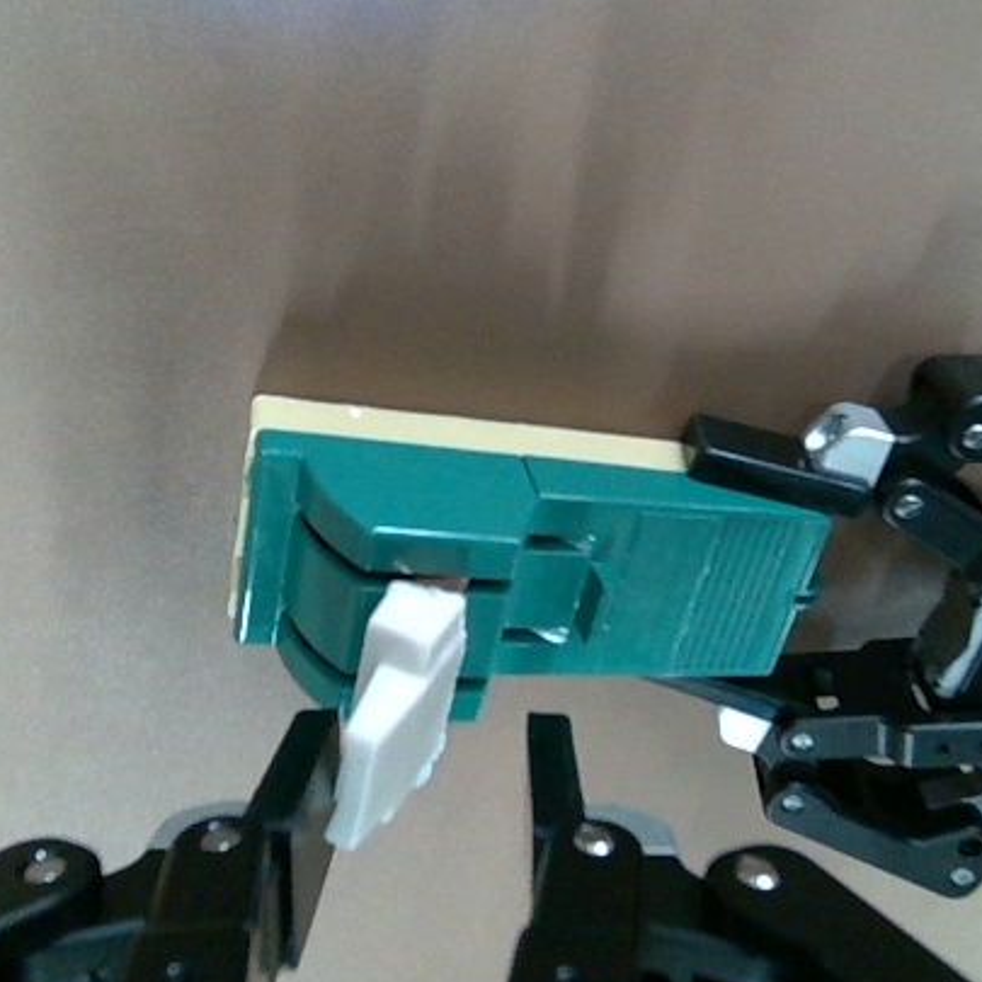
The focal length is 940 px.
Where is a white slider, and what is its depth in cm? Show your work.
Position in the image: (415, 631)
Opposite edges: (374, 828), (427, 586)
Apparent size = √((427 - 374)² + (828 - 586)²) = 248 px
Actual size ≈ 3.9 cm
Depth = focal length × actual size / apparent size = 940 × 3.9 / 248 = 14.8 cm
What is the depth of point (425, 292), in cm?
18.6
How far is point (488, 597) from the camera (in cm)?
16.3
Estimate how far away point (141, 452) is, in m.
0.19
